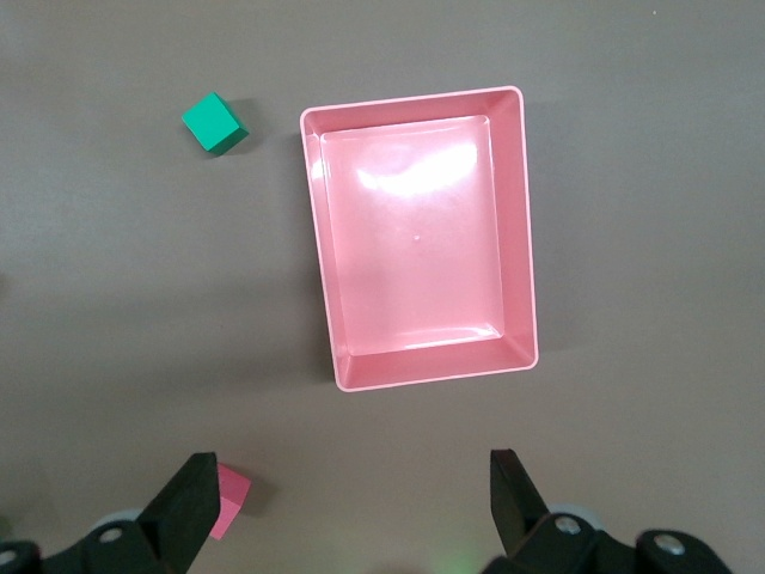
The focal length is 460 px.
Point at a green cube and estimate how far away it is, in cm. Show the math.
Location: (210, 120)
Edges: (197, 138), (232, 111)
Span in the image = √((232 - 197)² + (138 - 111)²) = 44 px
True span ≈ 5.2 cm
Depth = focal length · true span / span in the image = 460 · 5.2 / 44 = 54.4 cm
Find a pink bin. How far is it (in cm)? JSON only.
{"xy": [418, 179], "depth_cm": 60.0}
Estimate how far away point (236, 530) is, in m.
0.683
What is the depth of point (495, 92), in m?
0.500
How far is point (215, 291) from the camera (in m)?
0.618
